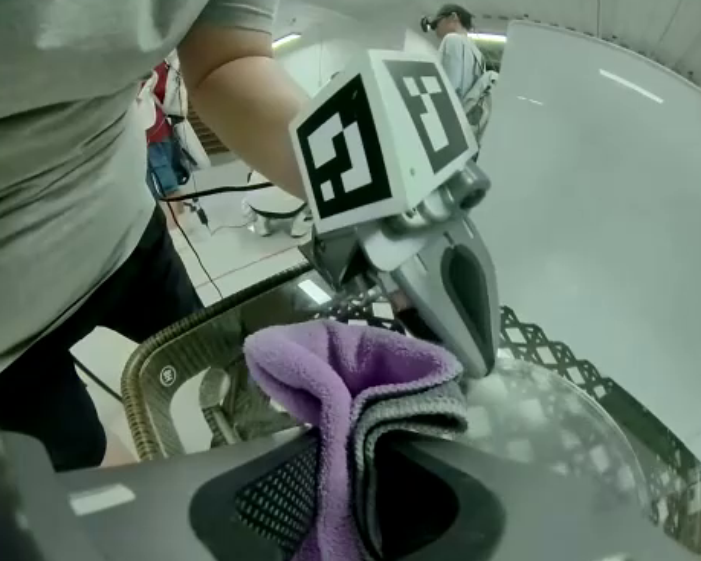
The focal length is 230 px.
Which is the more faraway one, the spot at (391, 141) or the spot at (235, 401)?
the spot at (235, 401)

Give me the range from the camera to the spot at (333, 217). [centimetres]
approximately 11.5 centimeters

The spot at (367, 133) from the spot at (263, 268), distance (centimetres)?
approximately 148.8 centimeters

